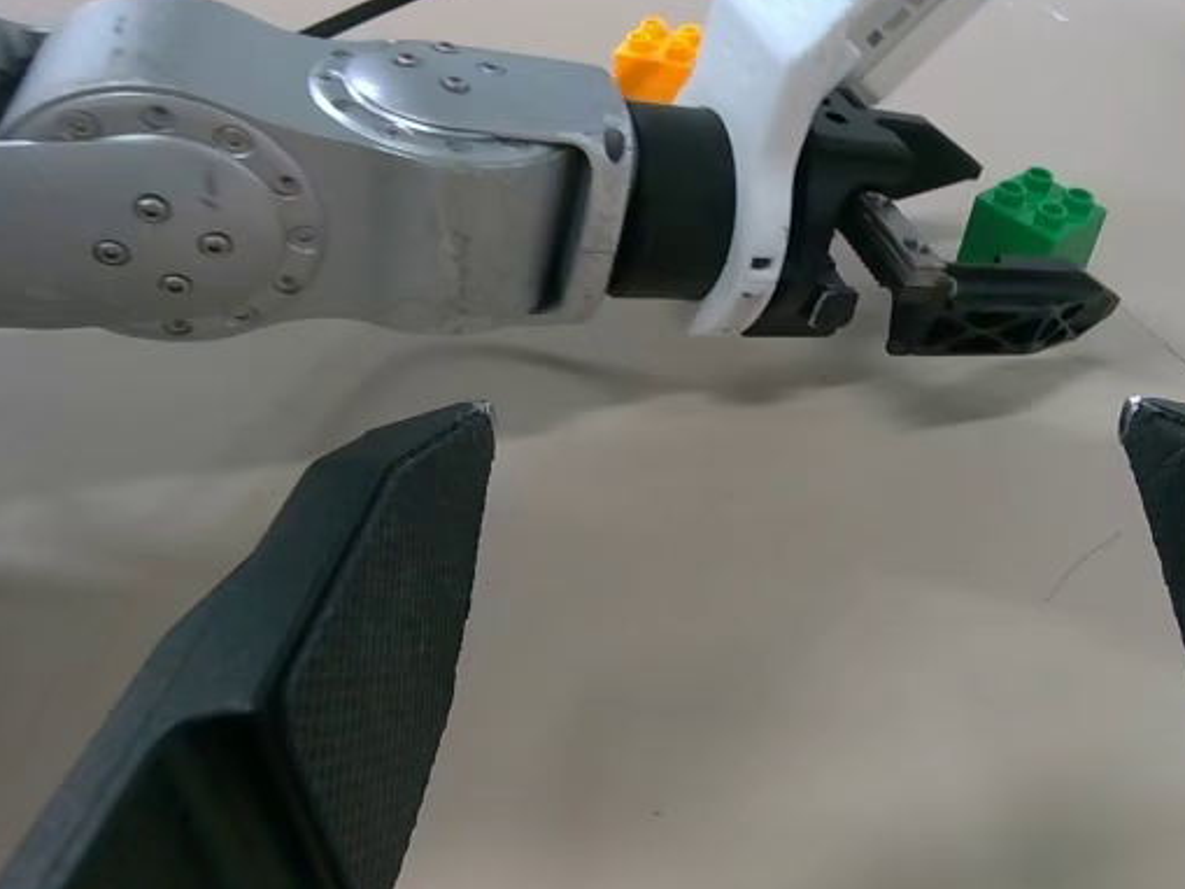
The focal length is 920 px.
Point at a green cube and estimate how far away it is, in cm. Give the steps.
Pixel: (1030, 215)
Opposite edges: (972, 215), (1105, 218)
Apparent size = √((1105 - 972)² + (218 - 215)²) = 133 px
Physical size ≈ 4.0 cm
Depth = focal length × physical size / apparent size = 920 × 4.0 / 133 = 27.7 cm
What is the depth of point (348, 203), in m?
0.171
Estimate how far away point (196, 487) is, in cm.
22.3
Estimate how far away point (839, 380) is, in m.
0.262
